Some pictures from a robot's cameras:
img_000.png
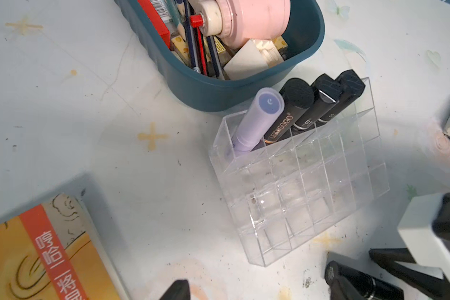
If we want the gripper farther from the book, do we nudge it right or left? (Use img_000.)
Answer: Right
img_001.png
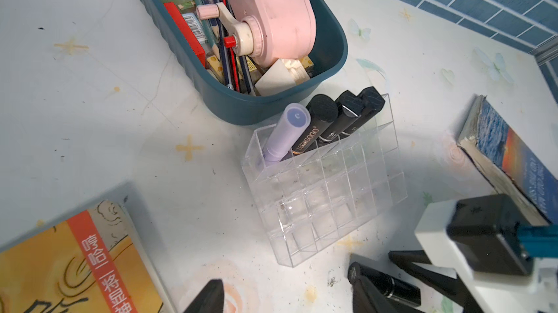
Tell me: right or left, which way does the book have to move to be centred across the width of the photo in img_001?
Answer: Right
